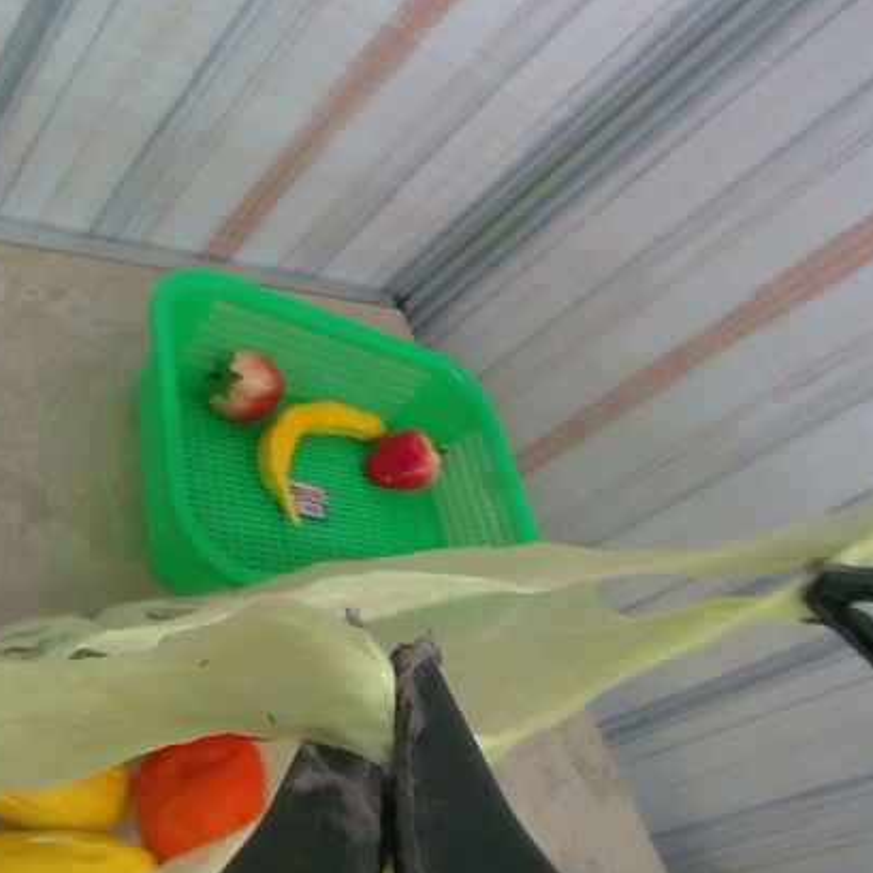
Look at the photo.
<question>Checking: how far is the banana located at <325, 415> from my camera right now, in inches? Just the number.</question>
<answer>29.4</answer>
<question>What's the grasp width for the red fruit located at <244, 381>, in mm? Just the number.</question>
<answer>59</answer>
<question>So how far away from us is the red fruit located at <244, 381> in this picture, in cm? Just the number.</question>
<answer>66.9</answer>
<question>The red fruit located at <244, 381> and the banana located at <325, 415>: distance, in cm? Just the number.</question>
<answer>10.3</answer>
